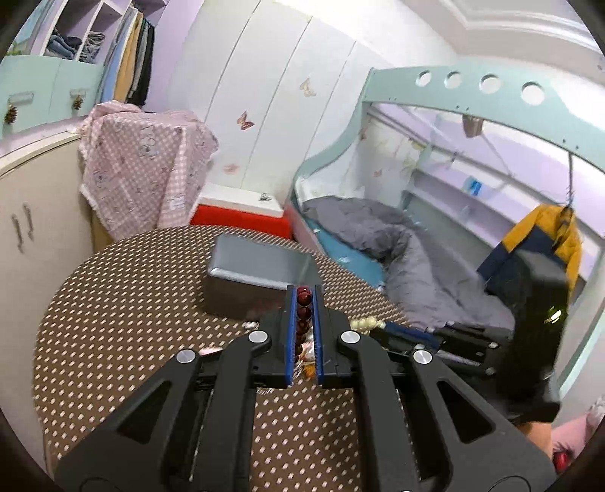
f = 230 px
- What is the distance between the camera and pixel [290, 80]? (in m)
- 1.4 metres
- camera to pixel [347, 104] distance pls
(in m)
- 1.6 metres
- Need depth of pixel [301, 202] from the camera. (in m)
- 1.6 metres
